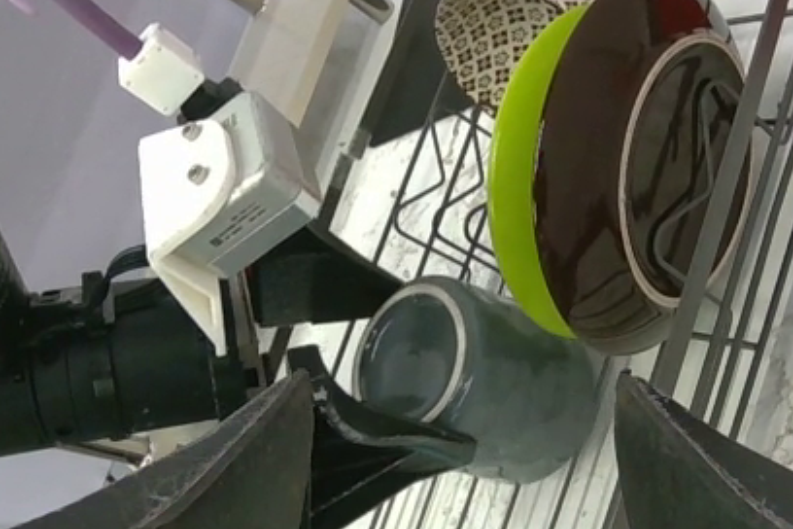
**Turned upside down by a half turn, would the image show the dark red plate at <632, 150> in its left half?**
yes

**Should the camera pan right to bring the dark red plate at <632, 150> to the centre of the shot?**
yes

